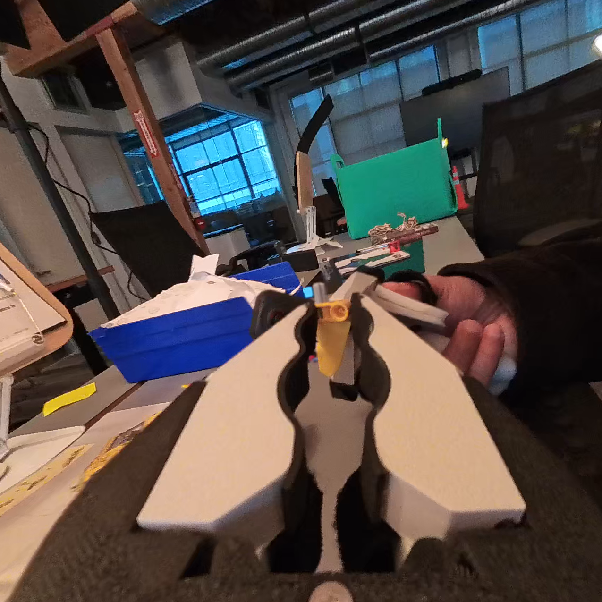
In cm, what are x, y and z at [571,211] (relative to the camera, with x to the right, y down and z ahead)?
(74.1, -23.1, 98.5)

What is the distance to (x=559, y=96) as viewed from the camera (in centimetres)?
103.4

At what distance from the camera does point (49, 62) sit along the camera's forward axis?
4.656 m

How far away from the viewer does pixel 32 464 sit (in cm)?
47.4

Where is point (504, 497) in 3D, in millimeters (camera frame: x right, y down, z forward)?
(36, 35, 60)

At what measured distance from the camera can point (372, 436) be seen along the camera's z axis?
75 mm

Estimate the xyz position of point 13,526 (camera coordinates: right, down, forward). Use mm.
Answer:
(-248, 203, 342)

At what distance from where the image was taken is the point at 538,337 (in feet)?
0.797

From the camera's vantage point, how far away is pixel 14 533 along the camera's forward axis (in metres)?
0.332

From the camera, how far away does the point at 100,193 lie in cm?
543.4

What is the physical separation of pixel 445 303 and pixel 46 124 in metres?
5.790

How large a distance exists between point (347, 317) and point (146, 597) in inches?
4.28

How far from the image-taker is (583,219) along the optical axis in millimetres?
881

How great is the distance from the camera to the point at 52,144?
4.901m

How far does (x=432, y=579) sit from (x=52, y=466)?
0.527m
